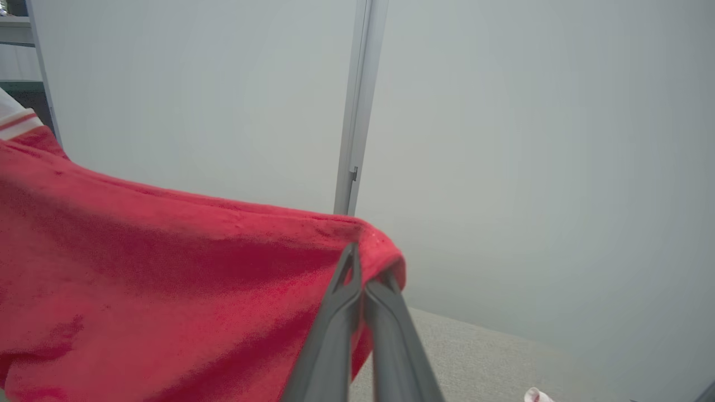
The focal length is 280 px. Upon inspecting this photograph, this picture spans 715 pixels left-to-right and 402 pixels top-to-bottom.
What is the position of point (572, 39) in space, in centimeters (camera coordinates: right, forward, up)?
(38.2, 46.3, 32.1)

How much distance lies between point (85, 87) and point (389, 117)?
0.90 meters

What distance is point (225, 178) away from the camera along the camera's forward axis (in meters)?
0.77

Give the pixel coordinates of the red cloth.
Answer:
[167, 290]

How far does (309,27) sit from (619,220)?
75.7 centimetres

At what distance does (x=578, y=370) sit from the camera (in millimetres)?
377

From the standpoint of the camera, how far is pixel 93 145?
854 millimetres

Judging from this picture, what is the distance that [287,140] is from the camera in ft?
2.25

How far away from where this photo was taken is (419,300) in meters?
0.73

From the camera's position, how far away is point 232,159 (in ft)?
2.44

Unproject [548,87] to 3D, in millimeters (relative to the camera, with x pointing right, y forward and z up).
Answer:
(359, 497, 250)

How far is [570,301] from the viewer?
621 mm

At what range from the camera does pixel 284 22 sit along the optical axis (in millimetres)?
591

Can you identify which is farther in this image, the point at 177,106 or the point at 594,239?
the point at 177,106

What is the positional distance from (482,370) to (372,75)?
56.1 cm

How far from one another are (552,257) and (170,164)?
103.0 centimetres

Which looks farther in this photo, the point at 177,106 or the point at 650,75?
the point at 177,106
